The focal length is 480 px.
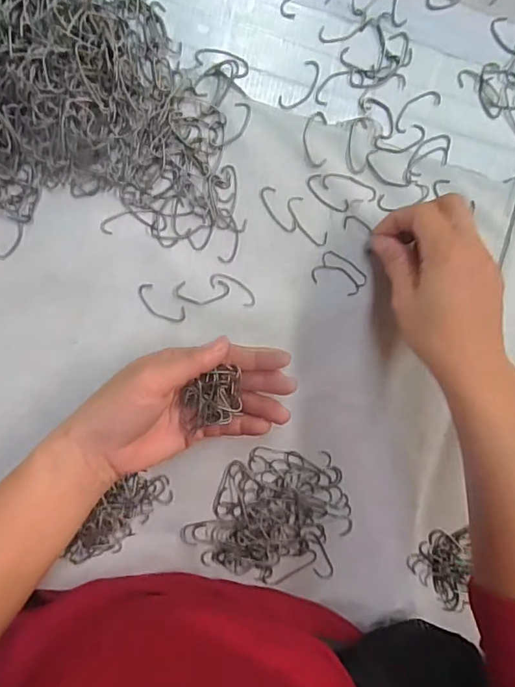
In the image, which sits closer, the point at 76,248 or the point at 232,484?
the point at 76,248

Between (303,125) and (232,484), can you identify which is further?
(232,484)

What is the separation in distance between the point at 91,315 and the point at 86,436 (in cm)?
8.8

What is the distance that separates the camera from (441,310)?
0.28 meters

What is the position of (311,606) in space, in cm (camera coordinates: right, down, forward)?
(4.3, 20.7, 38.9)

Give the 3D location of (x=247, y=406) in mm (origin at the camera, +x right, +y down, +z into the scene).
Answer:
(-6, 41, 322)

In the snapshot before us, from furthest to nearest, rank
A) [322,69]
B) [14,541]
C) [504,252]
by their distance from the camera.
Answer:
[504,252] → [322,69] → [14,541]

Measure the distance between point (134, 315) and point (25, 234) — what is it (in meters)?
0.09

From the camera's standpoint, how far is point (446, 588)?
0.40m

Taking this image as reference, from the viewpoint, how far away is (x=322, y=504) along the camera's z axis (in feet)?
1.24

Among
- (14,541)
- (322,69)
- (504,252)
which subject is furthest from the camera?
(504,252)

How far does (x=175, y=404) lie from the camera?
0.33 m

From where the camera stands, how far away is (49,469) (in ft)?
0.97

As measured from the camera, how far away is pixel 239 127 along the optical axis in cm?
32.6

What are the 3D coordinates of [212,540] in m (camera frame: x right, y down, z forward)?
(-0.034, 0.150, 0.375)

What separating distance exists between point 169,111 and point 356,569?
37.4 centimetres

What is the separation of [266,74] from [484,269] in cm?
19.7

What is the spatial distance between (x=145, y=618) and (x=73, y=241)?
0.25 meters

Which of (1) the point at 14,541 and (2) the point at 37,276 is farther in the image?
(2) the point at 37,276

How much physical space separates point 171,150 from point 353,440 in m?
0.25

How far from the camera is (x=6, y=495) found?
0.29m

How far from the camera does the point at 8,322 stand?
335mm

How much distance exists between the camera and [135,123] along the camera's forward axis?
1.028ft
